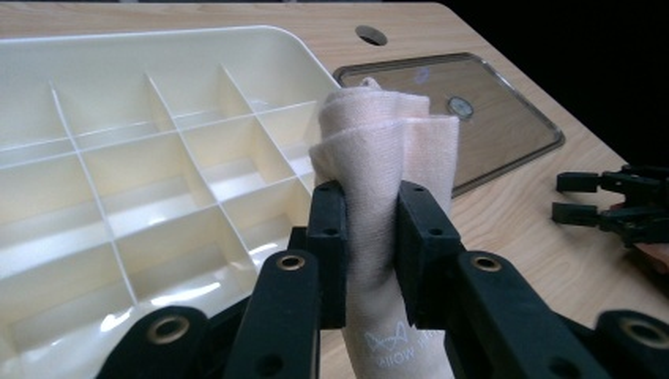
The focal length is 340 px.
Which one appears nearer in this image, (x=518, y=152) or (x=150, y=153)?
(x=150, y=153)

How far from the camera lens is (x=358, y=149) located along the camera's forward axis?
0.09 m

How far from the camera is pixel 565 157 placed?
0.46m

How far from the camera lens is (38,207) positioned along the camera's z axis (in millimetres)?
211

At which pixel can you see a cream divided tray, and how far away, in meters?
(119, 158), 0.218 meters

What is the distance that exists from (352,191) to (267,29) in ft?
0.78

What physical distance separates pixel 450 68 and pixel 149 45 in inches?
16.09

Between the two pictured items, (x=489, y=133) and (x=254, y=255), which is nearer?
(x=254, y=255)

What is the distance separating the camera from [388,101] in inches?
3.64

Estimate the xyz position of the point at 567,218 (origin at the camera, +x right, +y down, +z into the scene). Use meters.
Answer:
(0.241, 0.030, 0.352)

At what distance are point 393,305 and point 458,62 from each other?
517 mm

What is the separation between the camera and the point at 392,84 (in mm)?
432

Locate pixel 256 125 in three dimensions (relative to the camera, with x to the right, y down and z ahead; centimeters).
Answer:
(-6.0, -4.9, 26.2)

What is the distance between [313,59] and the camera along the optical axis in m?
0.28

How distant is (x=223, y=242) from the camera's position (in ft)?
0.74

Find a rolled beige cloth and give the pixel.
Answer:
(387, 158)

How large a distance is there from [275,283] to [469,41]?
2.118 ft

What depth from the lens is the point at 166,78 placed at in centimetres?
26.4

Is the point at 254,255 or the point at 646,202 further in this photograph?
the point at 646,202
